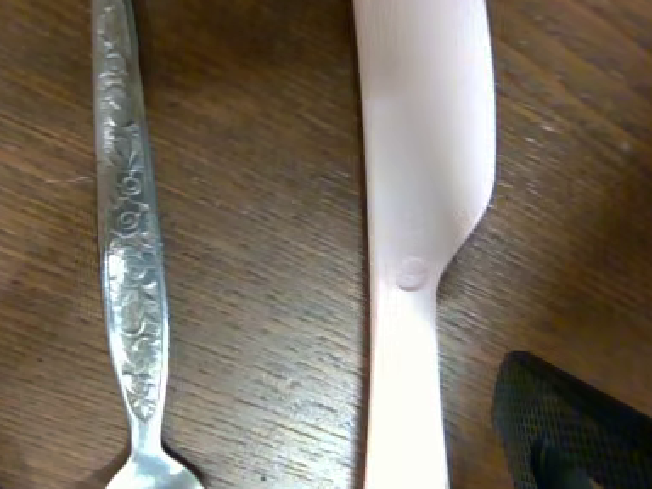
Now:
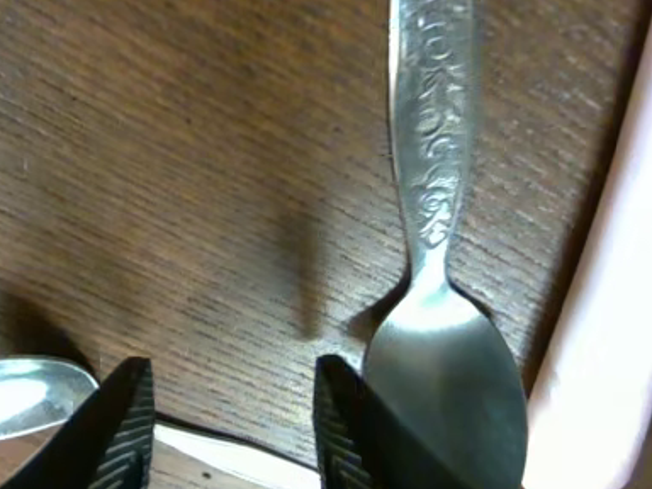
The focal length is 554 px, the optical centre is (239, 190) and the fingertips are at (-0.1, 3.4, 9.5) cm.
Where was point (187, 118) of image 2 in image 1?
[40, 358]
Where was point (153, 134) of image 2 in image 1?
[15, 373]
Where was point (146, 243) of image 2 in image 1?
[17, 456]
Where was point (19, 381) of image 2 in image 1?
out of view
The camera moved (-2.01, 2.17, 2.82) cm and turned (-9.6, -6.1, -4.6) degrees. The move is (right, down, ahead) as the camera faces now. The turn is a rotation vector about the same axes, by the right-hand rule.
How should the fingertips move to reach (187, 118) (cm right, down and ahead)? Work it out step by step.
Match in image 1: (40, 358)
Lens distortion: small
With the camera's turn undone = (40, 358) rotated by (9.6, 6.1, 4.6) degrees = (101, 244)
Shift in y = 244 - 118 = 126 px
Pixels from centre = 244 - 190 = 54 px
Depth = (focal length × move down - pixels from centre × move ahead) / shift = (554 × 2.17 - 54 × 2.82) / 126 = (1202.18 - 152.28) / 126 = 1049.9 / 126 = 8.3 cm
Right of the camera = (x - centre x) × depth / focal length = (187 - 239) × 8.3 / 554 = -0.8 cm
Down from the camera = (y - centre y) × depth / focal length = (118 - 190) × 8.3 / 554 = -1.1 cm
Offset = (right, down, depth) - fingertips = (-0.8, -1.1, 8.3) - (-0.1, 3.4, 9.5) = (-0.7, -4.5, -1.2) cm
Is that point where the fingertips would close? no
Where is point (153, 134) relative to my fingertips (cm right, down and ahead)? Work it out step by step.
Match in image 1: (15, 373)
Lens distortion: small
With the camera's turn undone = (15, 373) rotated by (9.6, 6.1, 4.6) degrees = (79, 255)
Shift in y = 255 - 134 = 121 px
Pixels from centre = 255 - 190 = 65 px
Depth = (focal length × move down - pixels from centre × move ahead) / shift = (554 × 2.17 - 65 × 2.82) / 121 = (1202.18 - 183.3) / 121 = 1018.88 / 121 = 8.4 cm
Right of the camera = (x - centre x) × depth / focal length = (153 - 239) × 8.4 / 554 = -1.3 cm
Down from the camera = (y - centre y) × depth / focal length = (134 - 190) × 8.4 / 554 = -0.8 cm
Offset = (right, down, depth) - fingertips = (-1.3, -0.8, 8.4) - (-0.1, 3.4, 9.5) = (-1.2, -4.2, -1.1) cm
Is that point where the fingertips would close? no
